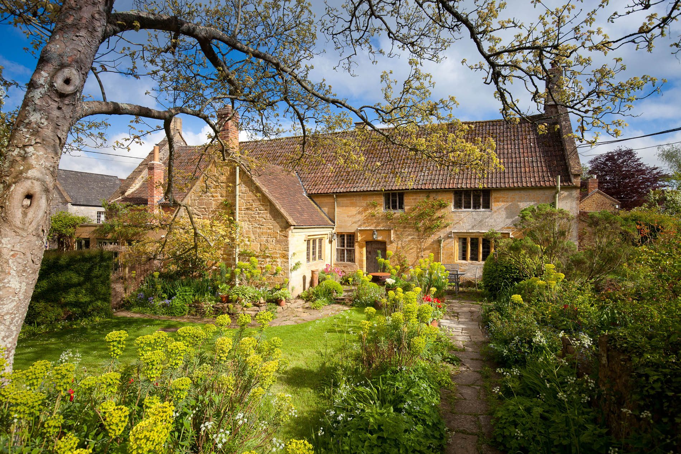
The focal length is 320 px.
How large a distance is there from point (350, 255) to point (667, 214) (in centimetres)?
1473

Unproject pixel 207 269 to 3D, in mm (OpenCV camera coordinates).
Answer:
(-5562, 1787, 13586)

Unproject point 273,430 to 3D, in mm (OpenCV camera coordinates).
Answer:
(-830, 2509, 4004)

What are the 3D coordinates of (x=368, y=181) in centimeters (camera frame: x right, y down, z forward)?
(159, -260, 1853)

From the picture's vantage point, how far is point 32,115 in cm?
397

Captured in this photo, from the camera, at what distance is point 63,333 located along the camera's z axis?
972 cm

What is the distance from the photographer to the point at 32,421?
2.59 metres

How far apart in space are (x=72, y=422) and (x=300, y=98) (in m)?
7.70

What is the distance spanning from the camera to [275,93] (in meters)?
8.38

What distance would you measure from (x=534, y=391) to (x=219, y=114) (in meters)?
13.0

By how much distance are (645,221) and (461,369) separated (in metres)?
13.0

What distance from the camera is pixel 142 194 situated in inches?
774

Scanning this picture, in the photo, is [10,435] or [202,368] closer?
[10,435]

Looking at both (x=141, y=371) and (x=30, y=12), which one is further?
(x=30, y=12)

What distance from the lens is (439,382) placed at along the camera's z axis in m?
6.13

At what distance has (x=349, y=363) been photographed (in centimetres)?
630

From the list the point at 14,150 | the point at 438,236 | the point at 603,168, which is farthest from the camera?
the point at 603,168

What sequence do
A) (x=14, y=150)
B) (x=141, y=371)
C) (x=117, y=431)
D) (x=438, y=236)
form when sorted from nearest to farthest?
(x=117, y=431) → (x=141, y=371) → (x=14, y=150) → (x=438, y=236)

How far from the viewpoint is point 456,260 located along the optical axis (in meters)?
17.1

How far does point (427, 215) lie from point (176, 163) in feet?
51.9

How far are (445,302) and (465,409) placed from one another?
26.2 ft

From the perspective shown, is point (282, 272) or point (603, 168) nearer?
point (282, 272)

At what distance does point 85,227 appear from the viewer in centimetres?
1670
